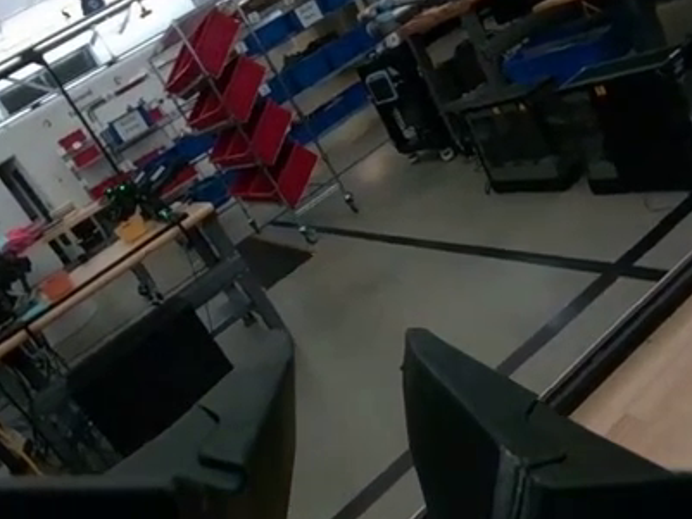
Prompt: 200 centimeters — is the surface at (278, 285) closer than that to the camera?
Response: No.

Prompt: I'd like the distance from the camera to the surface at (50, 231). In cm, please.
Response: About 307.0 centimeters.

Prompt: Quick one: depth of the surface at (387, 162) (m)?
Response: Roughly 5.006 meters from the viewpoint.

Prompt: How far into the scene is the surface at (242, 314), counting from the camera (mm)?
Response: It's about 2964 millimeters away.

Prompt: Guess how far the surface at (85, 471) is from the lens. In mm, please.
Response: 2345 millimeters, roughly.

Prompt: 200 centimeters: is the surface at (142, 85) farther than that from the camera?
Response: Yes.

